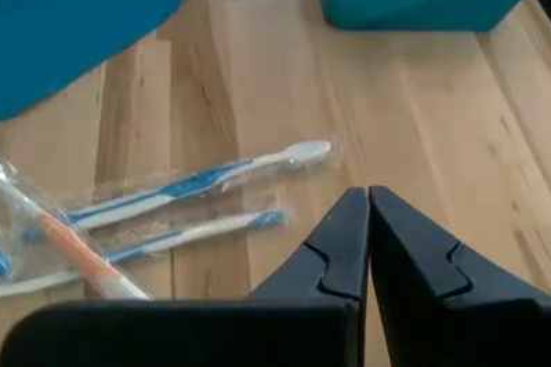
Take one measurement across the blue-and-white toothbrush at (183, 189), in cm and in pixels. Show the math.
True size ≈ 16.1 cm
Edge pixels: (69, 223), (331, 146)
Size in the image = sqrt((331 - 69)^2 + (223 - 146)^2) = 273 px
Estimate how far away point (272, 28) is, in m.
0.37
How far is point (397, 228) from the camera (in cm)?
8.1
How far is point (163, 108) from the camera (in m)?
0.31
